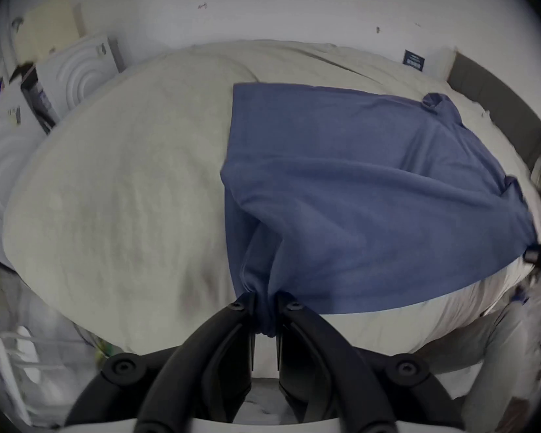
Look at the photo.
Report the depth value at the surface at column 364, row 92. 10.5 in.
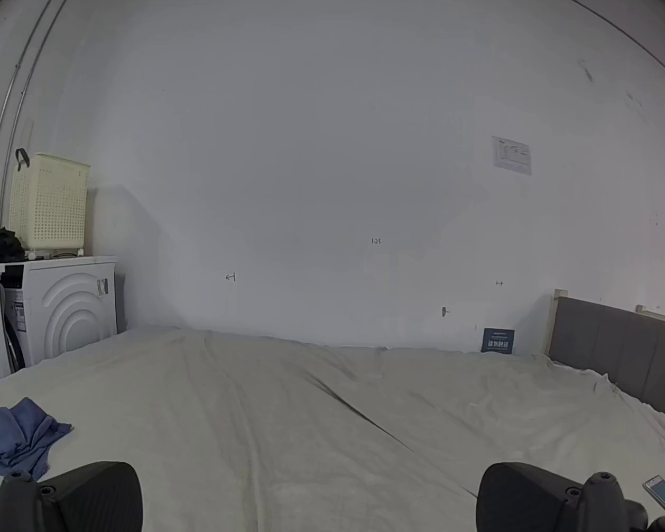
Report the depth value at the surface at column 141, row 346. 36.6 in.
